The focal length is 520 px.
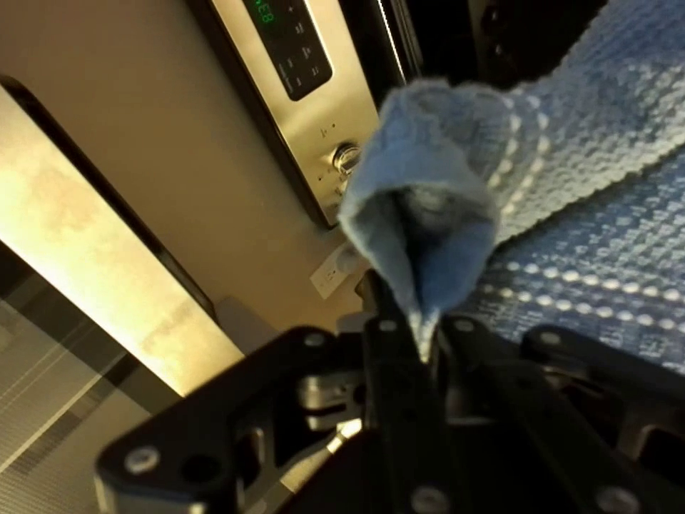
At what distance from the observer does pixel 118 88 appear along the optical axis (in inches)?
26.05

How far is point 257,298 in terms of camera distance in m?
0.947

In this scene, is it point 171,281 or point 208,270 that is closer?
point 171,281

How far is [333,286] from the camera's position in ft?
3.526

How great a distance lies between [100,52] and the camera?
0.633m

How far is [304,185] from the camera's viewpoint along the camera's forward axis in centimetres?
84.5

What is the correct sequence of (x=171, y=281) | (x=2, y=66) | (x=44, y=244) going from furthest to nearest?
(x=2, y=66), (x=171, y=281), (x=44, y=244)

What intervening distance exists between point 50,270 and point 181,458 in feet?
0.928

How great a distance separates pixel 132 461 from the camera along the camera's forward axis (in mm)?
83

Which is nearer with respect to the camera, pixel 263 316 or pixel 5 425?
pixel 5 425

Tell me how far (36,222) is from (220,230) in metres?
0.542

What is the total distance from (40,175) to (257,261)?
62.5 centimetres

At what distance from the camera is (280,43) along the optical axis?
0.698m

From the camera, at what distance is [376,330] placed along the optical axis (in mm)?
123

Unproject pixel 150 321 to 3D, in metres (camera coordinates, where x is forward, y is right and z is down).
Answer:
(0.381, -0.143, 0.048)

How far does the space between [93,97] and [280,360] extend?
65.2 centimetres

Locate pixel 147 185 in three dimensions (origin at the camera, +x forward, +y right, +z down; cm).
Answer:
(73.3, -28.0, -10.3)

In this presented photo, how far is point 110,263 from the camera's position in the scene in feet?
1.129

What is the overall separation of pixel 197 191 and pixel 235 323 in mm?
230

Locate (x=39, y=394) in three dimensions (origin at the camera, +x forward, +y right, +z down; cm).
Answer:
(35.7, -21.4, 9.7)

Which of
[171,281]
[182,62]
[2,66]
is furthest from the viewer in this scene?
[182,62]

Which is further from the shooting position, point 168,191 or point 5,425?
point 168,191

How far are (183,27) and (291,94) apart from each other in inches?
6.59
